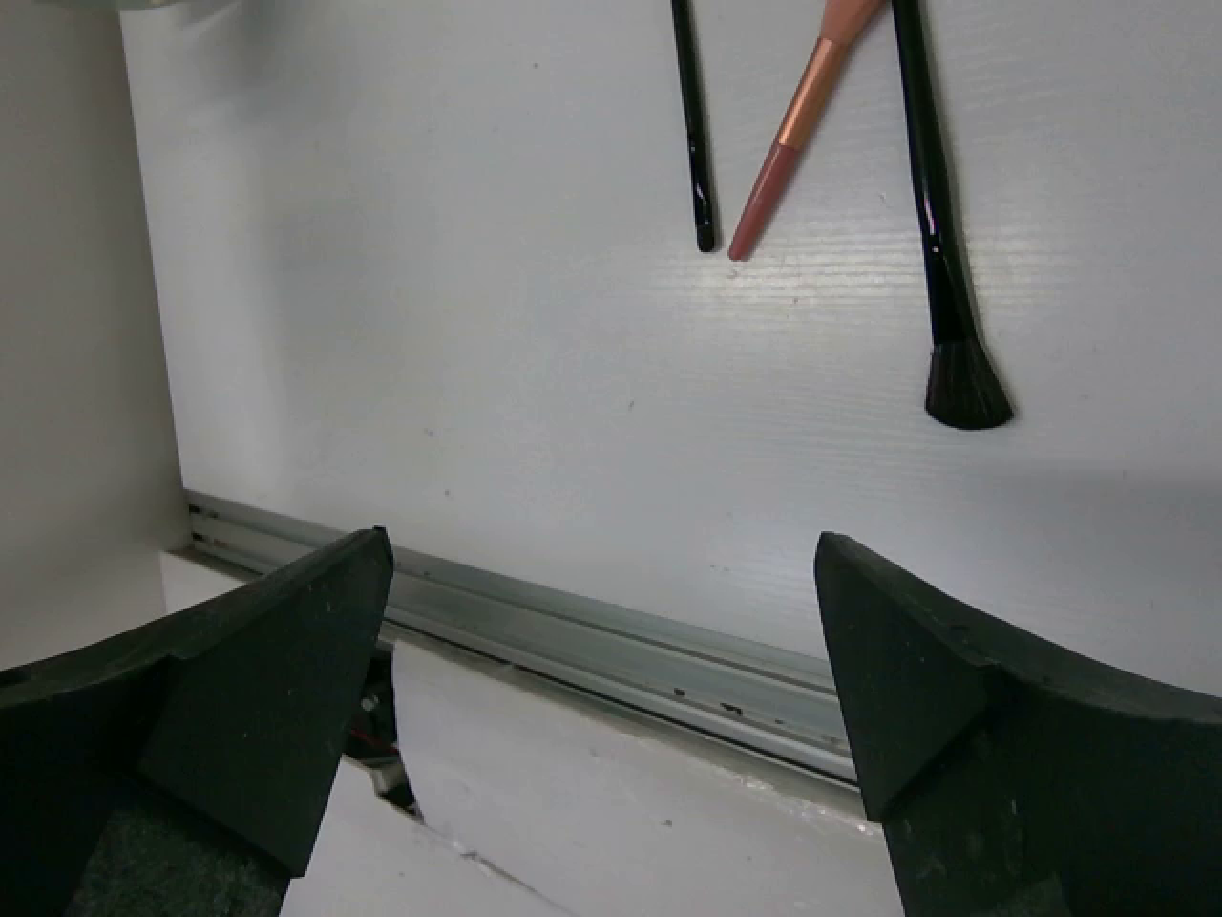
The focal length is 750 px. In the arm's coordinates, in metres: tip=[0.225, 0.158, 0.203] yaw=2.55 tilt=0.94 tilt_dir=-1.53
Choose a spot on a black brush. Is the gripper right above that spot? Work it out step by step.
Black brush: pixel (965, 396)
Going straight down, the gripper lands at: (918, 440)
Error right in the image ~ 0.017 m
Error up in the image ~ 0.019 m
Image right, in the arm's axes = (cos(yaw), sin(yaw)) = (cos(2.55), sin(2.55)) = (-0.830, 0.558)
Image up, in the arm's axes = (-sin(yaw), cos(yaw)) = (-0.558, -0.830)
Move = error right * image right + error up * image up = 0.017 * (-0.830, 0.558) + 0.019 * (-0.558, -0.830) = (-0.025, -0.006) m
Target = tip + move = (0.225, 0.158) + (-0.025, -0.006) = (0.200, 0.152) m
Length of the move = sqrt((-0.025)**2 + (-0.006)**2) = 0.026 m
Lined up (within 0.02 m)? 0.026 >= 0.02, so no
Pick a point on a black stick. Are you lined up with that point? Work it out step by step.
Black stick: pixel (690, 65)
Going straight down, the gripper lands at: (918, 440)
Error right in the image ~ -0.102 m
Error up in the image ~ 0.156 m
Image right, in the arm's axes = (cos(yaw), sin(yaw)) = (cos(2.55), sin(2.55)) = (-0.830, 0.558)
Image up, in the arm's axes = (-sin(yaw), cos(yaw)) = (-0.558, -0.830)
Move = error right * image right + error up * image up = -0.102 * (-0.830, 0.558) + 0.156 * (-0.558, -0.830) = (-0.002, -0.186) m
Target = tip + move = (0.225, 0.158) + (-0.002, -0.186) = (0.223, -0.028) m
Length of the move = sqrt((-0.002)**2 + (-0.186)**2) = 0.186 m
Lined up (within 0.02 m)? 0.186 >= 0.02, so no
